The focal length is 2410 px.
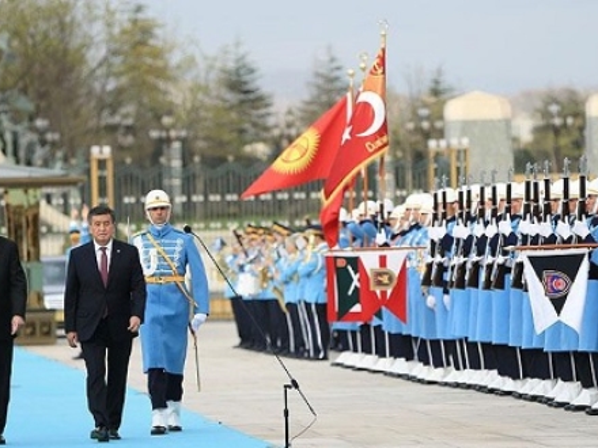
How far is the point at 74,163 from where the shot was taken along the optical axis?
7028 centimetres

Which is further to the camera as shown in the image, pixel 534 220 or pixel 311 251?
pixel 311 251

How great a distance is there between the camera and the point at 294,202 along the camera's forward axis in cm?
4897

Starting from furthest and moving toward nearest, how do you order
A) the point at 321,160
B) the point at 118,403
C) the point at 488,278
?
the point at 321,160, the point at 488,278, the point at 118,403

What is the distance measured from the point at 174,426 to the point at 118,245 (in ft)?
5.07

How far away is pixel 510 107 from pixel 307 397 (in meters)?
37.7

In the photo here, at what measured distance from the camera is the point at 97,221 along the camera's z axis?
1771 cm

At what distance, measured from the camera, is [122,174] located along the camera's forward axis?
4792 centimetres

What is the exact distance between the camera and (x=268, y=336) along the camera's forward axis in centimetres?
3188

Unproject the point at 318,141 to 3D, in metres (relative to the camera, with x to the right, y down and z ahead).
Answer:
(0.23, -0.96, 28.19)

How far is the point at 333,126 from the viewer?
1108 inches

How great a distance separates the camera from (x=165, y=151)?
68.6 m

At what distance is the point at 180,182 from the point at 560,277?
99.7 ft

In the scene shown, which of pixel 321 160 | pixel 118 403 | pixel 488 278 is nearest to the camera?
pixel 118 403

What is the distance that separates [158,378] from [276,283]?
12942 mm

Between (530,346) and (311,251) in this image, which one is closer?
(530,346)

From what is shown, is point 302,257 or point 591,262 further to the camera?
point 302,257

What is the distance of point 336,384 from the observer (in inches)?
944

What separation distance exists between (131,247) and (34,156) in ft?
134

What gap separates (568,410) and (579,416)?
52 cm

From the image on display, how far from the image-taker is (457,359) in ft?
76.2

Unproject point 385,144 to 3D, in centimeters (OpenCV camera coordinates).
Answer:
(95, -87, 2646)

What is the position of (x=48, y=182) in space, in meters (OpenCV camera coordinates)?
(-3.67, -0.61, 35.33)
